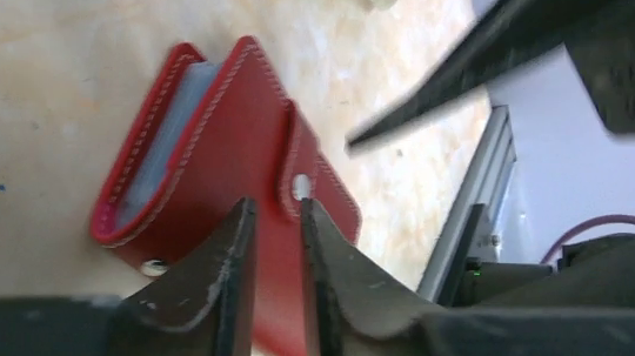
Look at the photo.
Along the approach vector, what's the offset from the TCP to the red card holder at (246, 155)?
18 millimetres.
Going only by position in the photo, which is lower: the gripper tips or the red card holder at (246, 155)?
The gripper tips.
